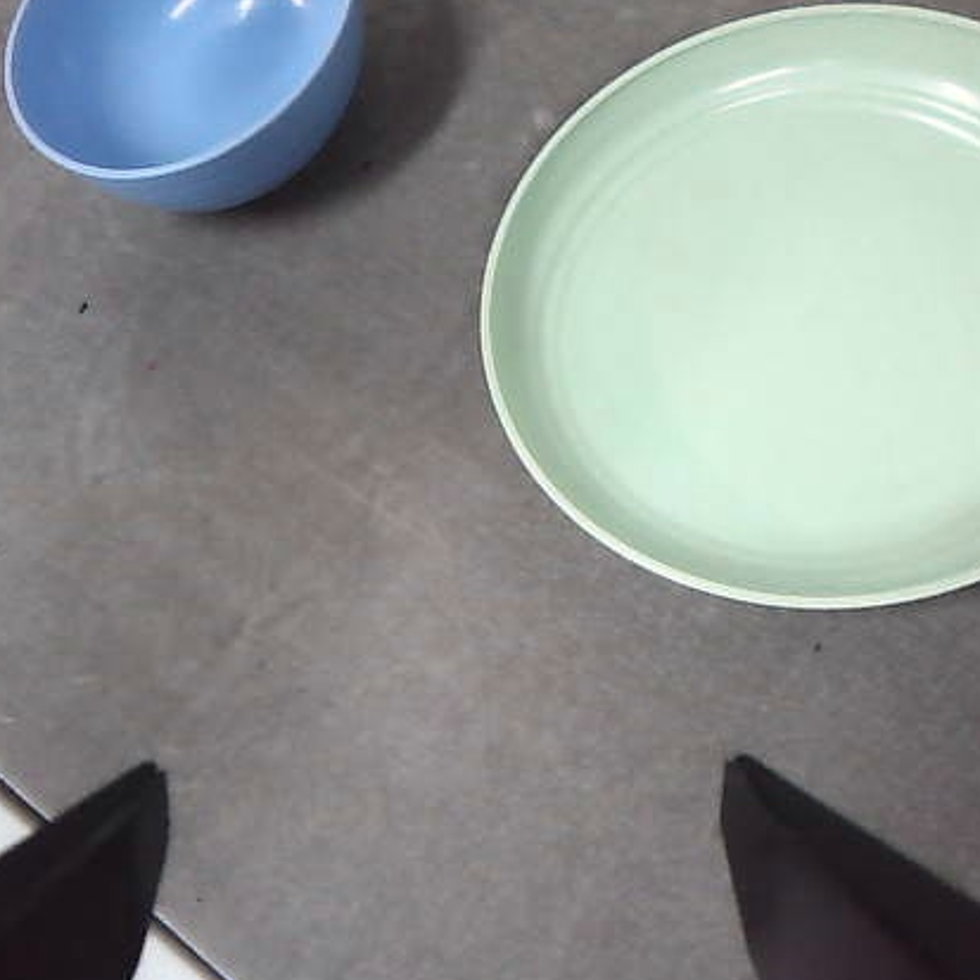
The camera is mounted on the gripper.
For alignment with the bowl @ (x=183, y=79), what lateral step should the arm take? Give it in metres. A rough figure will do.
=> About 0.10 metres left, I think.
How far must the end effector move forward until its tips are level with the bowl @ (x=183, y=79)? Give it in metres. A rough figure will do.
=> 0.37 metres.
Is the bowl @ (x=183, y=79) higher or lower than the gripper's aim point in the wrist camera, and by what distance? Give it in metres. A rough figure will do.
=> Move 0.09 metres up.
